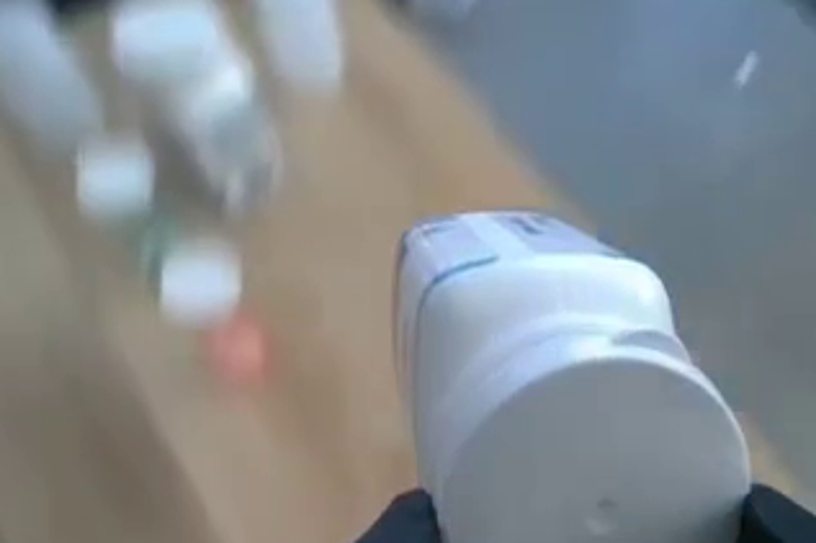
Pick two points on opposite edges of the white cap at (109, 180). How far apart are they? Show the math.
Physical size ~ 2.7 cm
Edge pixels: (78, 180), (153, 180)
Size in the image = 153 - 78 = 75 px
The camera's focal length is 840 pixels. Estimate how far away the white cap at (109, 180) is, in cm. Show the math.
Depth = focal length * physical size / size in the image = 840 * 2.7 / 75 = 30.2 cm
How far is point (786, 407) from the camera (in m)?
1.42
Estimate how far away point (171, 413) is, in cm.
33.1
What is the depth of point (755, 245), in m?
1.56
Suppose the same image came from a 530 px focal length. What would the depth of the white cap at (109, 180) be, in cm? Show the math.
Depth = focal length * physical size / size in the image = 530 * 2.7 / 75 = 19.1 cm
